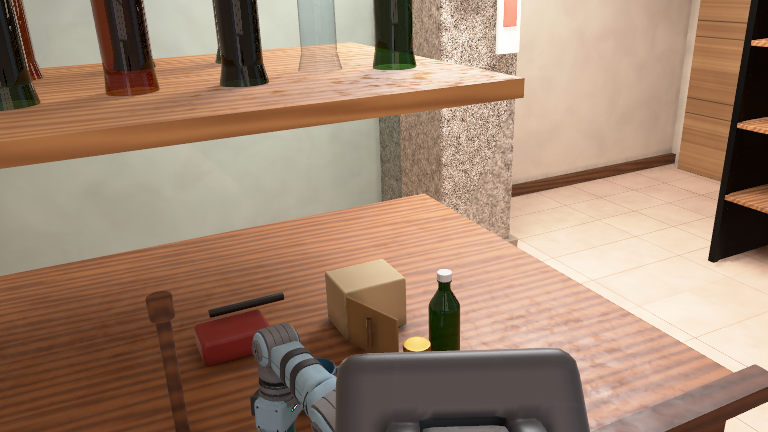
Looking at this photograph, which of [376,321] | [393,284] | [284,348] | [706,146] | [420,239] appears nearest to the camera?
[284,348]

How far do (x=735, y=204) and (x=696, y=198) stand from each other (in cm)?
120.2

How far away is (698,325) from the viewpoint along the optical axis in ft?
10.829

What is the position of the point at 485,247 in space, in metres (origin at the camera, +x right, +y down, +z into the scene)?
(0.315, 0.098, 1.974)

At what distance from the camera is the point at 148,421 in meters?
1.252

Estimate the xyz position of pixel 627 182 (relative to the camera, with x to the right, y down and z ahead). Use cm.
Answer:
(209.8, -28.9, 547.6)

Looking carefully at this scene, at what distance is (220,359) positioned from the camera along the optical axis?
4.656 ft

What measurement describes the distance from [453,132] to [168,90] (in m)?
2.645

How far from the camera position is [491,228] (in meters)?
4.143

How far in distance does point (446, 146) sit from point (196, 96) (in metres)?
2.686

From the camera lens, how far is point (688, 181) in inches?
214.48

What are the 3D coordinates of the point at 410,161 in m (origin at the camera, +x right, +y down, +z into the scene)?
(0.175, -0.360, 4.193)

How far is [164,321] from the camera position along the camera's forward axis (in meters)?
1.093

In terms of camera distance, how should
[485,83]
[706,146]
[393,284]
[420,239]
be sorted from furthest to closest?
[706,146] > [420,239] > [393,284] > [485,83]

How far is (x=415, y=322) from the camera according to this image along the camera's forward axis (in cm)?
156.9

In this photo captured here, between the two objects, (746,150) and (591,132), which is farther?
(591,132)

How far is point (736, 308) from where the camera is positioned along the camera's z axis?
11.313 feet

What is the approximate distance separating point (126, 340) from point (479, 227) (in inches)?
45.00

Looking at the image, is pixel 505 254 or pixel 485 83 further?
pixel 505 254

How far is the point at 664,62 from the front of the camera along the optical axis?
5.559 meters

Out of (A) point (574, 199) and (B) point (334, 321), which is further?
(A) point (574, 199)

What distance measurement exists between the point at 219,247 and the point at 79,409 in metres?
0.809

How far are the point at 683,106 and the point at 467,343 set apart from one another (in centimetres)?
512.3
